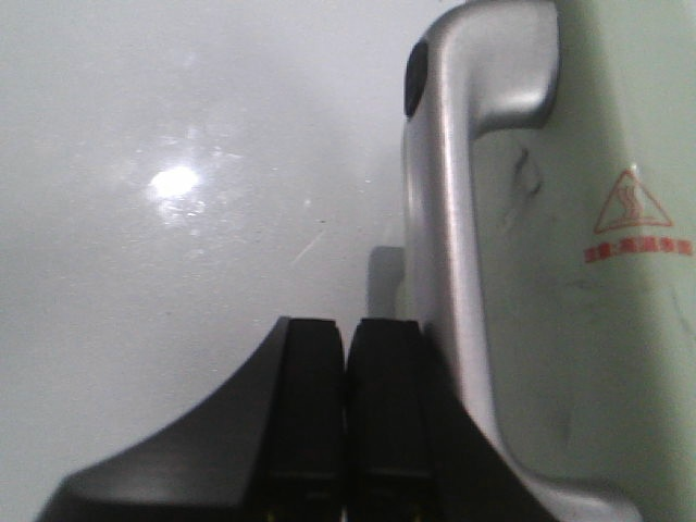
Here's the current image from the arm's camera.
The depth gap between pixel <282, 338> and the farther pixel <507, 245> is 6 cm.
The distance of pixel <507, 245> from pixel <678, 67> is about 6 cm.
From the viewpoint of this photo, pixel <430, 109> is 13 cm away.
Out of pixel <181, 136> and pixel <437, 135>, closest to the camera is pixel <437, 135>.
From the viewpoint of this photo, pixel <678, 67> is 13 cm away.
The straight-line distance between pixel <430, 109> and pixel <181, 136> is 23 cm.
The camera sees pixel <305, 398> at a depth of 9 cm.
